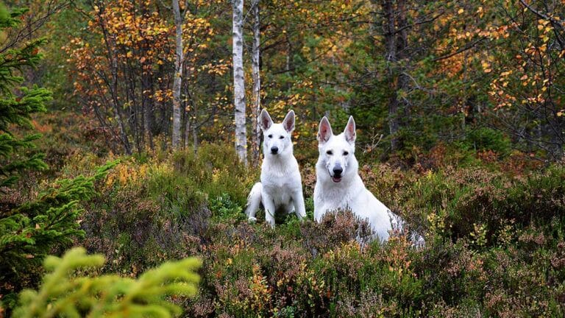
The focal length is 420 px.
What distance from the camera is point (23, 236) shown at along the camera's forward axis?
2205 millimetres

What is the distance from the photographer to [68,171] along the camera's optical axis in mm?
7164

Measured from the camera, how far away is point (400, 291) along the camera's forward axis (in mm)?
3217

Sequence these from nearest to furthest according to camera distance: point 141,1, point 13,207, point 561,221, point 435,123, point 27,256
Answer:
point 27,256 < point 13,207 < point 561,221 < point 435,123 < point 141,1

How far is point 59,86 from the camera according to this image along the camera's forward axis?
17281 mm

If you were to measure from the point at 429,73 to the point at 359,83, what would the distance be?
288cm

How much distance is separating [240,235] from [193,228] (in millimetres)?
608

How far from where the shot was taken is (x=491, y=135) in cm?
1075

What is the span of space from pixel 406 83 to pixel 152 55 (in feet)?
21.7

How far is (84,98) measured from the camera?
16969mm

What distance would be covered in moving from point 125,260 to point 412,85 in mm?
8235

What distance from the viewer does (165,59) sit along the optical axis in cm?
1061

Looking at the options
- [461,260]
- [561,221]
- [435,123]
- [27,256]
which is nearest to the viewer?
[27,256]

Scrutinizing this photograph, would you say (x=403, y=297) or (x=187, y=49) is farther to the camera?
(x=187, y=49)

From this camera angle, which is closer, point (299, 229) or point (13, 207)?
point (13, 207)

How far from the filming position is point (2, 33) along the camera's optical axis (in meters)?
2.08

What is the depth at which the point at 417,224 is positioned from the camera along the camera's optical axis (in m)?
4.57

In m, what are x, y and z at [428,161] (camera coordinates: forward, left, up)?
(8.75, -3.04, -0.05)

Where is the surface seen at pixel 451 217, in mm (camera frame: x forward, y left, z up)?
(5129, -2062, -714)

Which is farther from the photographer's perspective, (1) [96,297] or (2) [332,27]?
(2) [332,27]

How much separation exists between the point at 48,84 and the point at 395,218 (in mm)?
17643

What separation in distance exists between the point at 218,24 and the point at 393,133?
720cm

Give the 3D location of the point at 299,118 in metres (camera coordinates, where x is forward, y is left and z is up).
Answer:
(16.52, -0.68, 1.58)
